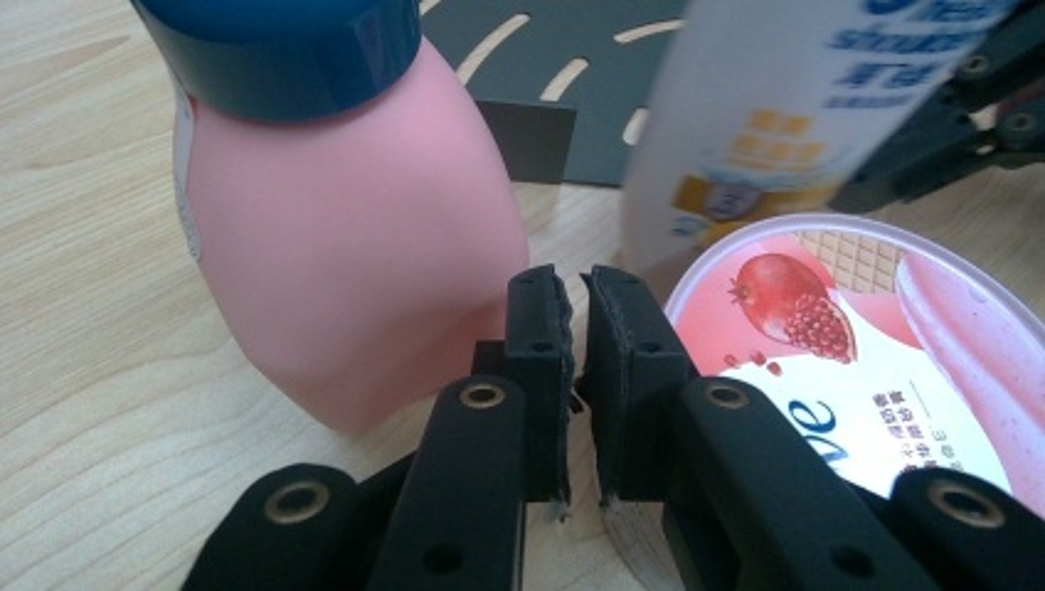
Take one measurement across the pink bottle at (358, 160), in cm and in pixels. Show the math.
True size ≈ 5.8 cm
Edges: (190, 244), (473, 103)
Size in the image = √((473 - 190)² + (244 - 103)²) = 316 px
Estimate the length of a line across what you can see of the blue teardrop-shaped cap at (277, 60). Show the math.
True size ≈ 3.4 cm
Edges: (166, 60), (412, 60)
Size in the image = 412 - 166 = 246 px
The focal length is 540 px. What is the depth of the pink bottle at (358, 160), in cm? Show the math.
Depth = focal length · true size / size in the image = 540 · 5.8 / 316 = 9.9 cm
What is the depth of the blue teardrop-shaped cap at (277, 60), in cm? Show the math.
Depth = focal length · true size / size in the image = 540 · 3.4 / 246 = 7.5 cm
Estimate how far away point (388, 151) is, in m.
0.089
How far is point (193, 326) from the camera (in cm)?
18.1
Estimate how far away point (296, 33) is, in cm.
6.8
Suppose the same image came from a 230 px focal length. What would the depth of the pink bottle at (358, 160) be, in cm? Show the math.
Depth = focal length · true size / size in the image = 230 · 5.8 / 316 = 4.2 cm
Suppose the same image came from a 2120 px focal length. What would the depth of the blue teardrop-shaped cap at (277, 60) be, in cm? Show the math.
Depth = focal length · true size / size in the image = 2120 · 3.4 / 246 = 29.3 cm
